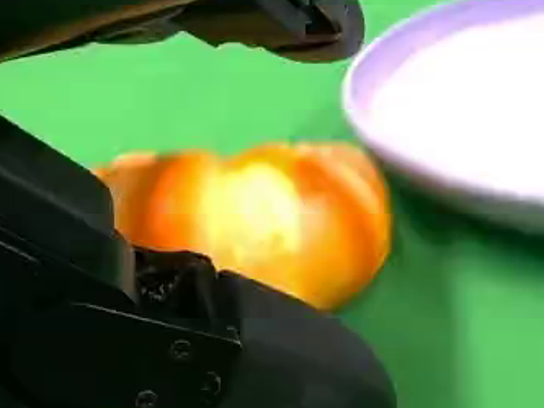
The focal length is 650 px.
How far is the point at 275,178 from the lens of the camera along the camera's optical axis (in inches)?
6.78

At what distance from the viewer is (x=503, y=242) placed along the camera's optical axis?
196 millimetres

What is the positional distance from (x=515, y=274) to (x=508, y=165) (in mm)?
56

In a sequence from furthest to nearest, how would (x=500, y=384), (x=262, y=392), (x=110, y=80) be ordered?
(x=110, y=80) > (x=500, y=384) > (x=262, y=392)

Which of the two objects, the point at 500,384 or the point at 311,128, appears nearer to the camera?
the point at 500,384

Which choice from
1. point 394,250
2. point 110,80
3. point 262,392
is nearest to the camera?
point 262,392

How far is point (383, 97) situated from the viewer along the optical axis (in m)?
0.27

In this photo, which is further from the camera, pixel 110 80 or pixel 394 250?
pixel 110 80

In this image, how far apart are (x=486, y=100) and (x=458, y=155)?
4.7cm

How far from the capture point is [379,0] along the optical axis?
17.09 inches

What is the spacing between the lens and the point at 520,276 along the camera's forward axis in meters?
0.18

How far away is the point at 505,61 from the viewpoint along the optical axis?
0.29 metres

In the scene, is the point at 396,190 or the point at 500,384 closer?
the point at 500,384

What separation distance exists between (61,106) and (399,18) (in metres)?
0.21

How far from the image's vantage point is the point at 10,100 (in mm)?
420

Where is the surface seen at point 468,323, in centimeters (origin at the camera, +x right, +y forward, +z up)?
(5.1, 17.2, -3.1)

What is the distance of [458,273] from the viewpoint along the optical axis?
189 millimetres

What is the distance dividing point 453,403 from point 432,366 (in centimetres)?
1.2

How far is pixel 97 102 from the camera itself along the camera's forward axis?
1.245 ft

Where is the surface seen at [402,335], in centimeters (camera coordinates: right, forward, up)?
(3.4, 17.3, -3.4)

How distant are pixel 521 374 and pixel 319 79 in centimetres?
21.3

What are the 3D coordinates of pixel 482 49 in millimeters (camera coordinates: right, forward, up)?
(98, 303, 73)

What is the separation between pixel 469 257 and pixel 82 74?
1.057ft
